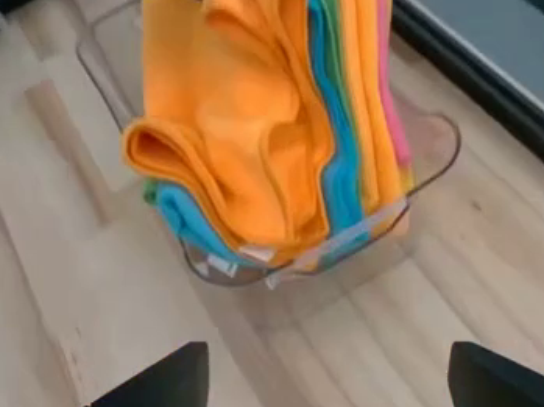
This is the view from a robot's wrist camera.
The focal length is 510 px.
Relative to the camera, the bin at (434, 147) sits at a depth of 42 cm.
The lateral move that lines the hand up with the bin at (434, 147) is 11 cm right.
